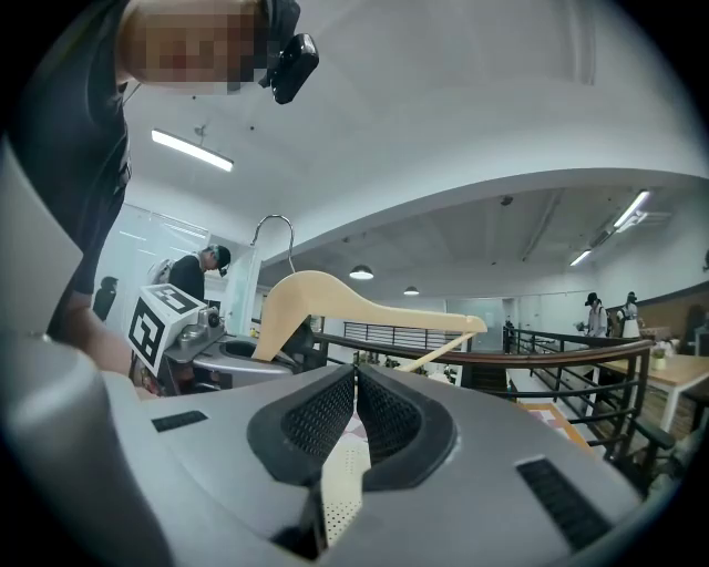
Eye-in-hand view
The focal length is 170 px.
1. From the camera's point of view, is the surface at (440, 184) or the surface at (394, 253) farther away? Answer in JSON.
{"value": "surface at (394, 253)"}
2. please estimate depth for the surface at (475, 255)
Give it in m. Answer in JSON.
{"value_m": 4.25}
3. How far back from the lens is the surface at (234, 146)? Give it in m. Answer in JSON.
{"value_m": 1.98}
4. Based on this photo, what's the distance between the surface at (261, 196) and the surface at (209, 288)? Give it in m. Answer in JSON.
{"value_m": 2.91}
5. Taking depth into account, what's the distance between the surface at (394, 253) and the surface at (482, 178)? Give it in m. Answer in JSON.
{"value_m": 3.92}
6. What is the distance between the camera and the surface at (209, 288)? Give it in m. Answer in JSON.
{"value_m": 3.71}
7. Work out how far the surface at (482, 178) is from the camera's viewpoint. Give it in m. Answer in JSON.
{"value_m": 0.94}
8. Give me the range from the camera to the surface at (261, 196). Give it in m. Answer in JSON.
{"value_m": 3.04}
